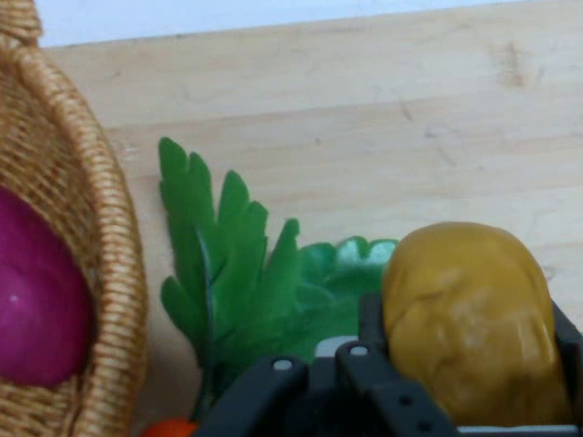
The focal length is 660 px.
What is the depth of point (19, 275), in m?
0.210
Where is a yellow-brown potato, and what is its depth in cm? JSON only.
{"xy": [469, 304], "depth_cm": 15.2}
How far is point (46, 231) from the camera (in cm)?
22.9
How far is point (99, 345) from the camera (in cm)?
17.8
